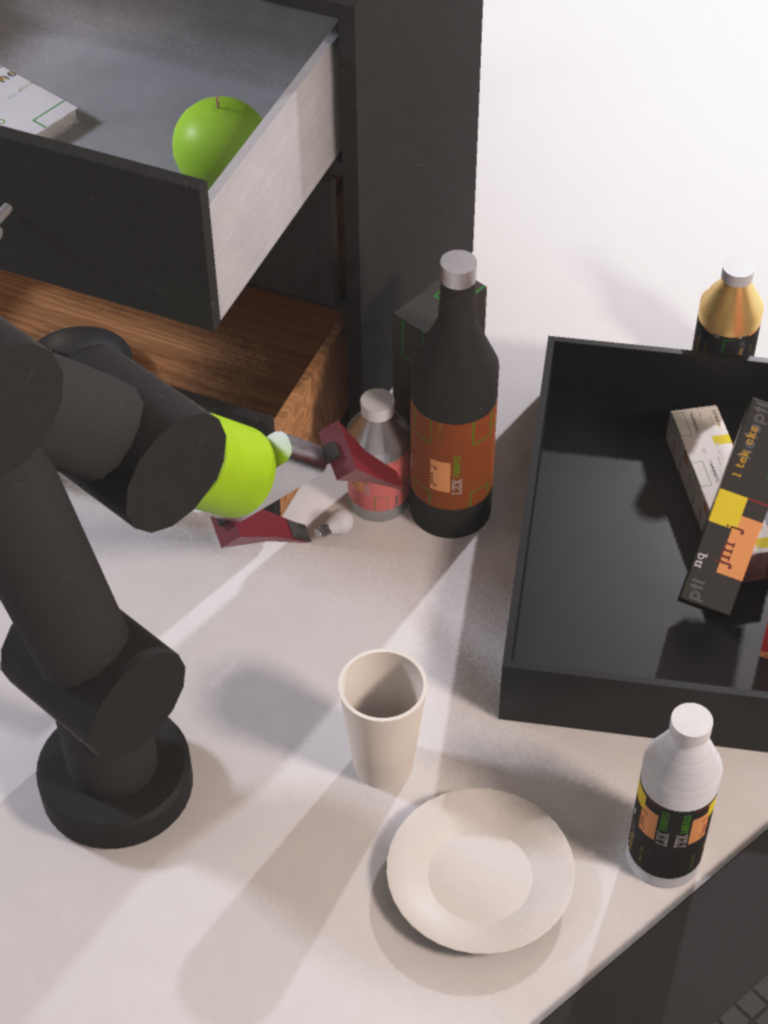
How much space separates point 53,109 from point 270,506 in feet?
1.293

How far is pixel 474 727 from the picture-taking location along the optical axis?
153.3 cm

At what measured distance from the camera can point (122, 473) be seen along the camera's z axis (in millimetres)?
1219

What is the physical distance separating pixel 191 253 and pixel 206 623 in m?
0.401

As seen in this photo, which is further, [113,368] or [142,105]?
[142,105]

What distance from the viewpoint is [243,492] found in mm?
1354

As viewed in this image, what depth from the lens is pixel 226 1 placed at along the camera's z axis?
1543 mm

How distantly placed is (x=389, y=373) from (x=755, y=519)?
1.339ft

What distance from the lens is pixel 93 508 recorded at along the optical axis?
1.699m

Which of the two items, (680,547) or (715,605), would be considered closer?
(715,605)

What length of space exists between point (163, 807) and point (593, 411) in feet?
1.989

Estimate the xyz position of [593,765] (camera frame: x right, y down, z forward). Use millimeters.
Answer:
(174, 211, 1507)

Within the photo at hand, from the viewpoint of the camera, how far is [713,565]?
1563mm

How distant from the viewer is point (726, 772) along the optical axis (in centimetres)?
150.1

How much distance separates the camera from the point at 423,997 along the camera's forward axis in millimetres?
1369

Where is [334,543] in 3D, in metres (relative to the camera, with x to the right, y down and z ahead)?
(-0.046, 0.029, 1.669)

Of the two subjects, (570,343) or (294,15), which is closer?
(294,15)
